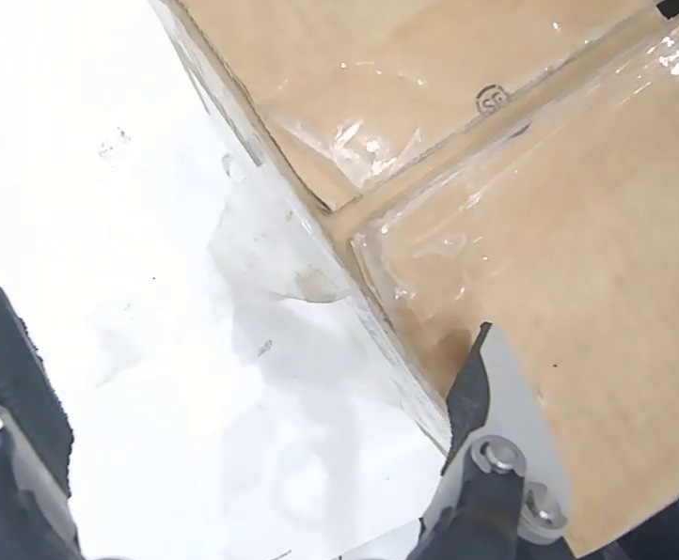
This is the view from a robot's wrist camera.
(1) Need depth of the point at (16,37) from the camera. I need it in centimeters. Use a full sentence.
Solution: Seen from the camera, the point at (16,37) lies at a depth of 26.6 cm.
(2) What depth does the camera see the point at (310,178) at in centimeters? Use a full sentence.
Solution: Measured from the camera, the point at (310,178) is 12.7 cm away.
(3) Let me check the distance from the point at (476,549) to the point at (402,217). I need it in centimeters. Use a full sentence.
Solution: The point at (476,549) and the point at (402,217) sit about 8.3 cm from each other.
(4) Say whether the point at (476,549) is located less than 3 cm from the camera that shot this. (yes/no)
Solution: No
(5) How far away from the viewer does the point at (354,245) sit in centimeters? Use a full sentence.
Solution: The estimated depth of the point at (354,245) from the camera is 12.9 cm.
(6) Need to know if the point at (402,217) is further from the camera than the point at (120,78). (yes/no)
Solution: No
